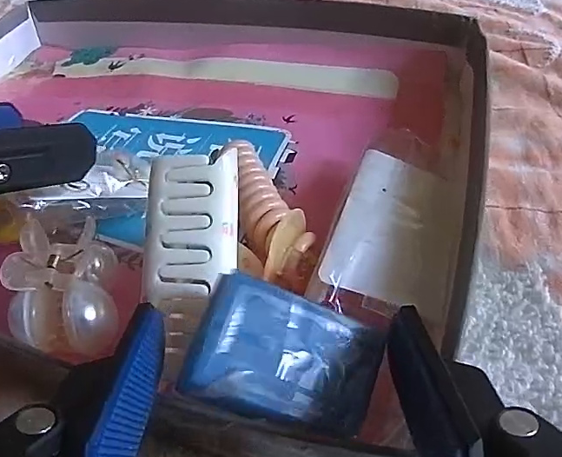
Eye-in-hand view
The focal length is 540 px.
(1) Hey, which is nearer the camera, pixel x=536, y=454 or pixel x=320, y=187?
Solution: pixel x=536, y=454
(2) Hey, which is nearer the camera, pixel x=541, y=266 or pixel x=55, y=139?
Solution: pixel x=55, y=139
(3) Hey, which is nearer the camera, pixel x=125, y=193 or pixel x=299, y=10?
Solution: pixel x=125, y=193
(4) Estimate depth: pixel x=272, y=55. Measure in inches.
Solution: 11.4
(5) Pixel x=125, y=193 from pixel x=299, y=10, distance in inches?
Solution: 6.1
